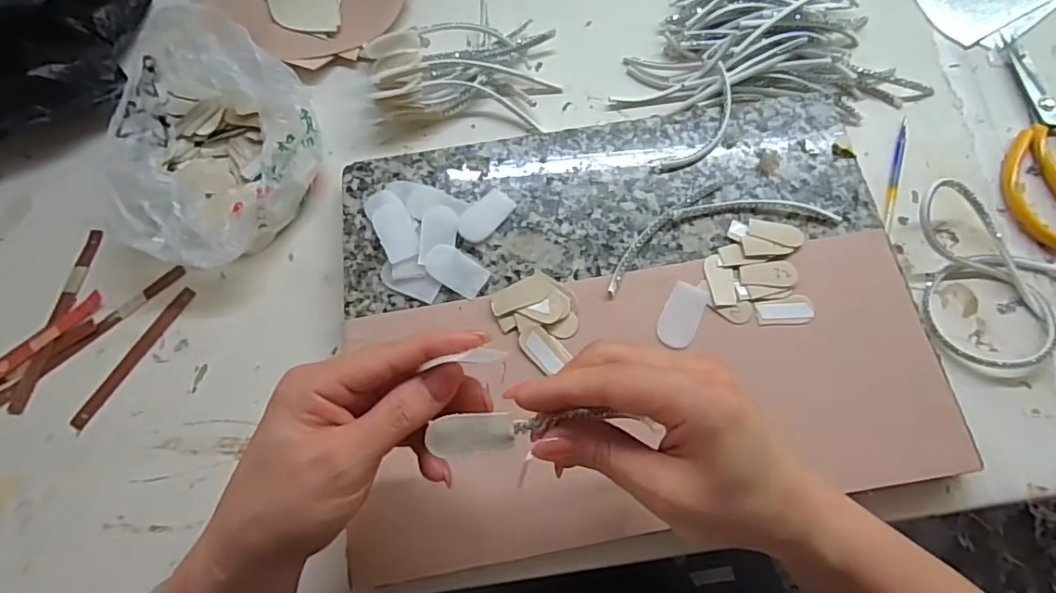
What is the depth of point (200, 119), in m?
0.37
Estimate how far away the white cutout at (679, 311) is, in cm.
36.2
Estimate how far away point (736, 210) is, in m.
0.38
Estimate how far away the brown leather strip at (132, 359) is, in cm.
38.4
